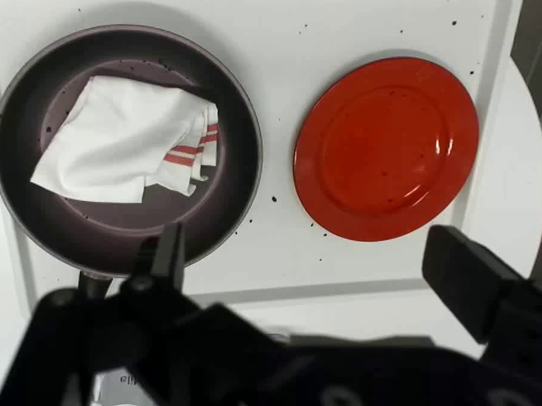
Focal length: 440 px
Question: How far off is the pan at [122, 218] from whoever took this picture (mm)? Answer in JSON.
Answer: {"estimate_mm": 595}

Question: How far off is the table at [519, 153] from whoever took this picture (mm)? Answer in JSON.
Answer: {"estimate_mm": 634}

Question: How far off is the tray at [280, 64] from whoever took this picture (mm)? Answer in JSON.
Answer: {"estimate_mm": 552}

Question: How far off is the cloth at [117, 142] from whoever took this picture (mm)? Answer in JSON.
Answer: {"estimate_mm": 539}

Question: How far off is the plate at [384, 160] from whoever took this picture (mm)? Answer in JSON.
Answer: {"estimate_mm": 612}

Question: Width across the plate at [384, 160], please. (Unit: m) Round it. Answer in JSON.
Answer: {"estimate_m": 0.26}

